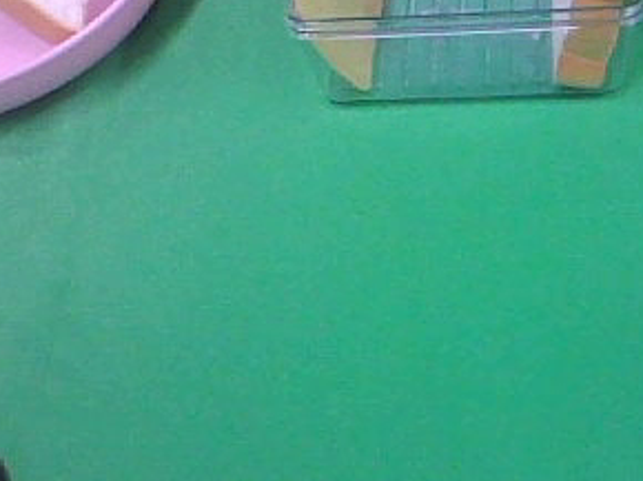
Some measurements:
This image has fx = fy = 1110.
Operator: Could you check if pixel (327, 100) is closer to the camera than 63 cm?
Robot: yes
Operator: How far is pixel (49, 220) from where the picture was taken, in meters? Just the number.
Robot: 0.433
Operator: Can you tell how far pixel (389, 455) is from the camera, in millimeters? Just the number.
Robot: 356
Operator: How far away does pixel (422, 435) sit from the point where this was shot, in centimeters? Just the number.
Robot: 35.8
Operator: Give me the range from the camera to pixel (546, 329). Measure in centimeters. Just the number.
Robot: 37.1
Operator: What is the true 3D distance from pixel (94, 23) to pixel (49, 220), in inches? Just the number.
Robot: 3.3
